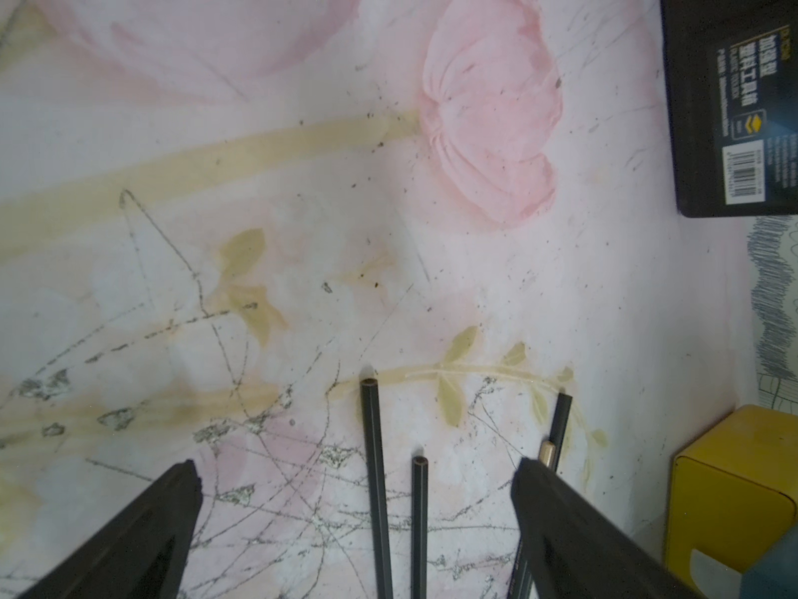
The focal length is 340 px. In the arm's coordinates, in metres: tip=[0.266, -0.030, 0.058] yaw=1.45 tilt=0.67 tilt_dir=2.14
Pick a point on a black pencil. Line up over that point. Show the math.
Black pencil: at (368, 385)
Going straight down, the gripper lands at: (301, 424)
Offset right in the image ≈ 0.027 m
Offset up in the image ≈ 0.011 m
Image right, in the arm's axes = (cos(yaw), sin(yaw)) = (cos(1.45), sin(1.45)) = (0.121, 0.993)
Image up, in the arm's axes = (-sin(yaw), cos(yaw)) = (-0.993, 0.121)
Move = offset right * image right + offset up * image up = 0.027 * (0.121, 0.993) + 0.011 * (-0.993, 0.121) = (-0.008, 0.028) m
Goal = tip + move = (0.266, -0.030) + (-0.008, 0.028) = (0.258, -0.002) m
Length of the move = sqrt((-0.008)^2 + 0.028^2) = 0.029 m
Lined up to begin with (within 0.02 m)? 0.029 >= 0.02, so no
